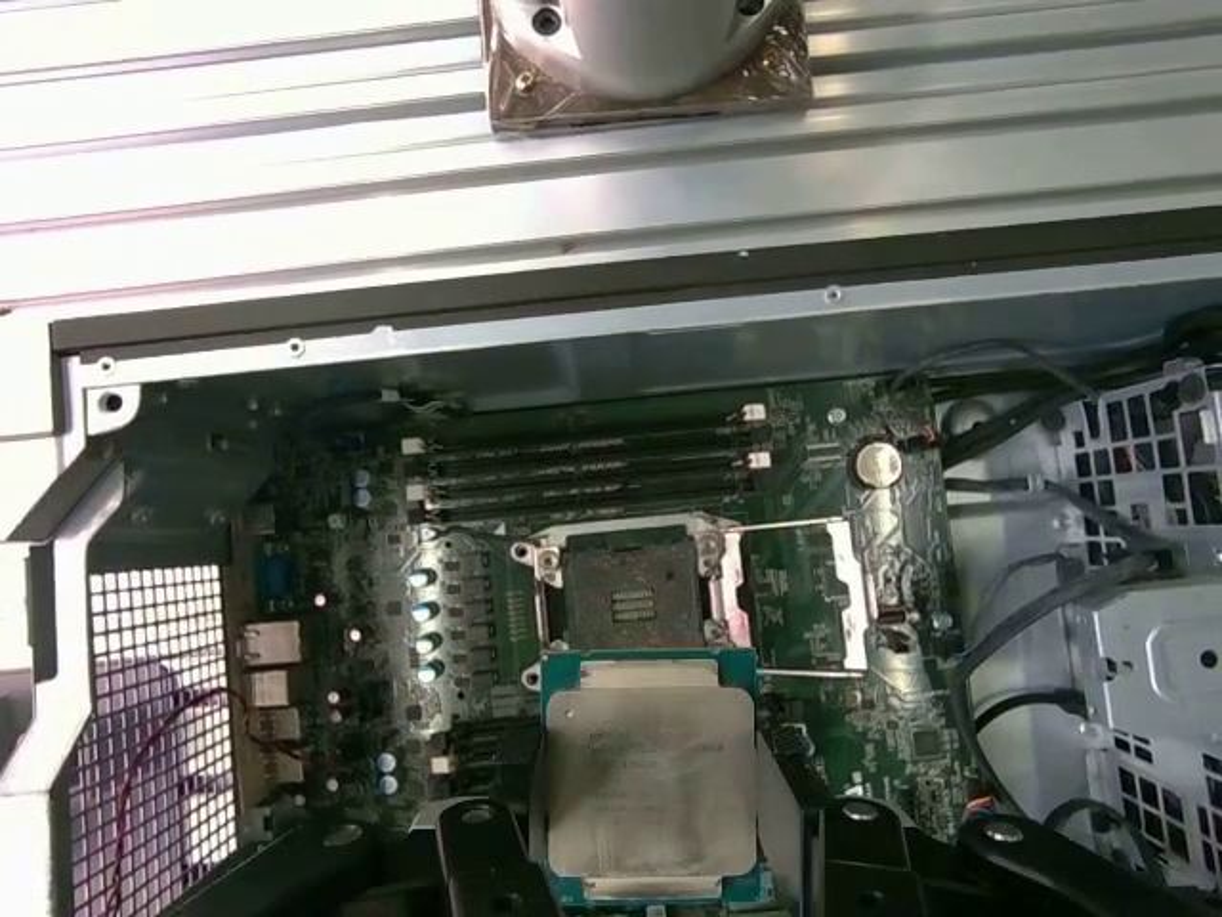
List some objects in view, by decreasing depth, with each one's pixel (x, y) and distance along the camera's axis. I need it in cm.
- green motherboard: [426, 564]; 33.6 cm
- black cable: [1070, 700]; 33.1 cm
- black cable: [1066, 377]; 32.2 cm
- black cable: [1058, 818]; 30.8 cm
- black cable: [1135, 535]; 29.8 cm
- red wire: [113, 893]; 22.2 cm

